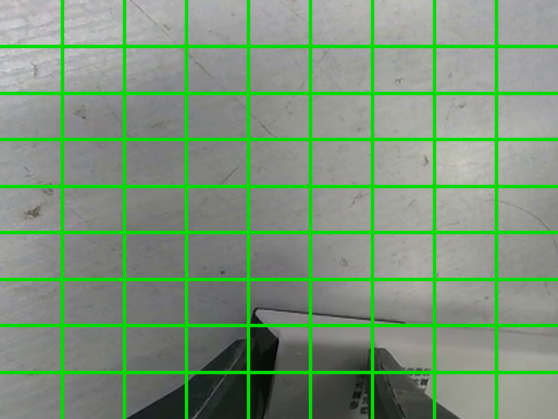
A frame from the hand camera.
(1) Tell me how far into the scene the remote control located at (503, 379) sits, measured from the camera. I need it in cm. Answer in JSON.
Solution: {"result_cm": 17.5}
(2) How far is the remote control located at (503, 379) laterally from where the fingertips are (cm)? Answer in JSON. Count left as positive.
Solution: {"left_cm": -5.9}
